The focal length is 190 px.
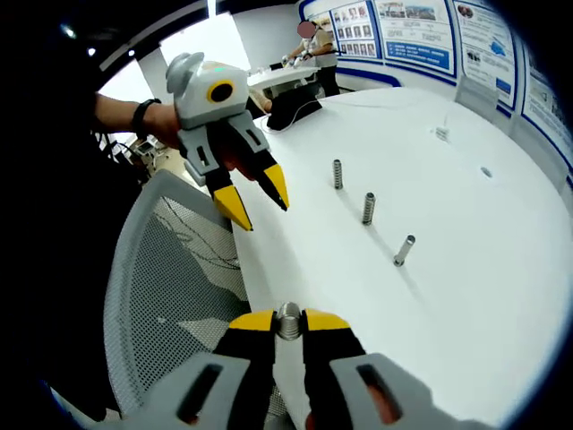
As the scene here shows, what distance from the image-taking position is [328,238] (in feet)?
0.888

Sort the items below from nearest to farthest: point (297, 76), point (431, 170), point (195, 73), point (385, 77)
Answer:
point (195, 73), point (431, 170), point (297, 76), point (385, 77)

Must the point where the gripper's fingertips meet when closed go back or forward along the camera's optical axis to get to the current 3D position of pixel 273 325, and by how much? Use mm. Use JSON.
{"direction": "back", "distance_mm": 39}

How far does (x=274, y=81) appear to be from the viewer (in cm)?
159.3

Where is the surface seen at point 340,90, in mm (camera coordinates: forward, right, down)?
(3049, 1026, -2693)

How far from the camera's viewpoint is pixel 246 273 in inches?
10.43

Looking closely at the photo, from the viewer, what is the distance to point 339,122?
0.502 meters

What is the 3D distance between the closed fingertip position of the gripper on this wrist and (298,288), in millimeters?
112

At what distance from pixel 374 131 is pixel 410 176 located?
20.1cm

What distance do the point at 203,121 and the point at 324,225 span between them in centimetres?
22.0

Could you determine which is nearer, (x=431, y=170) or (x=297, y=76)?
(x=431, y=170)

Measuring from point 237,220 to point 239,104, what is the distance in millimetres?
125

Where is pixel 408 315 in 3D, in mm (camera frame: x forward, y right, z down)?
(174, 143, 113)

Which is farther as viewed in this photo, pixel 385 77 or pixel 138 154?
pixel 138 154

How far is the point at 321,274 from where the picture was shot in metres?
0.239

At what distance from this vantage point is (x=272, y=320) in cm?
9.0

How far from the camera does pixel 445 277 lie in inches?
7.25

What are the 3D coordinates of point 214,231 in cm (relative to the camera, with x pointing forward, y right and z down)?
(33.8, -14.4, 1.8)

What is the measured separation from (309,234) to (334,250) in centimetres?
4.7

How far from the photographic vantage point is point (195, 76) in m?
0.110

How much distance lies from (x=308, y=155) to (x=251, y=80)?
248.1 cm

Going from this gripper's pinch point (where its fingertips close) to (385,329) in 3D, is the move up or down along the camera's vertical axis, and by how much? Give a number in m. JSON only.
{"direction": "down", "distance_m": 0.063}

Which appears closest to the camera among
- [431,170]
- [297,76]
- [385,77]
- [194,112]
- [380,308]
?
[194,112]

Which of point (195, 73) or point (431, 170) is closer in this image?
point (195, 73)

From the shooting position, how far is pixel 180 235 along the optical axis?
0.270 metres

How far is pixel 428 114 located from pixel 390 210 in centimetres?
55.0

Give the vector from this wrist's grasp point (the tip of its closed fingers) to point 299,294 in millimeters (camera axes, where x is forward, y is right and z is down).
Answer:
(104, 8, 30)
